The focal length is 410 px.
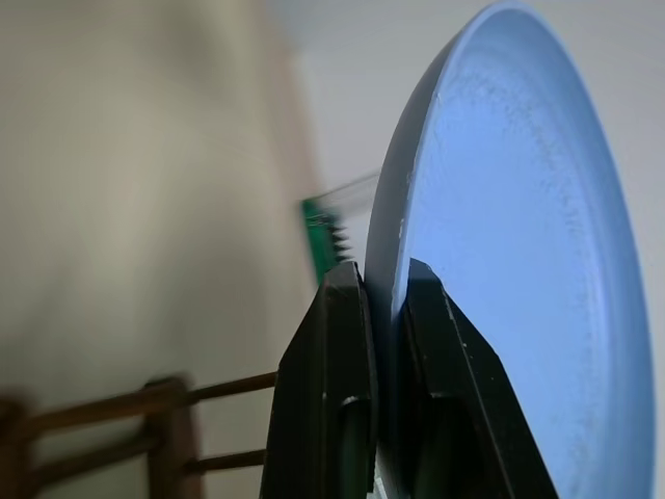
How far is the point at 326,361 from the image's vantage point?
0.063m

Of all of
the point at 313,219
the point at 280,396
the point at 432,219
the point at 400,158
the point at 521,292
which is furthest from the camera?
the point at 313,219

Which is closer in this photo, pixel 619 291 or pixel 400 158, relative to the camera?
pixel 400 158

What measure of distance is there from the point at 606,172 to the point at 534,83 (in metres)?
0.068

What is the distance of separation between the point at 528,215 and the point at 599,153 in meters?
0.055

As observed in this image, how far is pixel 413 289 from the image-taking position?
0.074m

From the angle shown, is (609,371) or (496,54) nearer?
(496,54)

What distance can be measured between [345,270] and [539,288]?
0.418ft

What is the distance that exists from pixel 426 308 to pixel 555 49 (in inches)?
5.32

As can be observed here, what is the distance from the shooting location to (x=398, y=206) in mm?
77

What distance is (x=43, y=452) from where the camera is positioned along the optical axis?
170 millimetres

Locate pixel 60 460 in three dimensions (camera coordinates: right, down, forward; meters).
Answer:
(-0.113, 0.090, 0.173)

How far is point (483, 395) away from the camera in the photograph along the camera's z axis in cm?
6.1

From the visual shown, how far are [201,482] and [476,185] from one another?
0.216m

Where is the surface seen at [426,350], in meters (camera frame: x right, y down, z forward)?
(0.016, 0.016, 0.064)

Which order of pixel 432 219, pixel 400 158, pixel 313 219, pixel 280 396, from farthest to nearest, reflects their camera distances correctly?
pixel 313 219 > pixel 432 219 > pixel 400 158 > pixel 280 396

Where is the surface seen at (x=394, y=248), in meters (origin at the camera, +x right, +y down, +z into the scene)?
(0.012, 0.000, 0.074)

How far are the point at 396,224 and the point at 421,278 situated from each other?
1.1cm

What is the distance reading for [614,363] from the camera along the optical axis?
0.192 meters

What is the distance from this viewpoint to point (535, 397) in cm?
16.2

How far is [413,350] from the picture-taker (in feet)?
0.213

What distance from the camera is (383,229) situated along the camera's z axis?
0.080m

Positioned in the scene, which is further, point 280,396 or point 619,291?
point 619,291
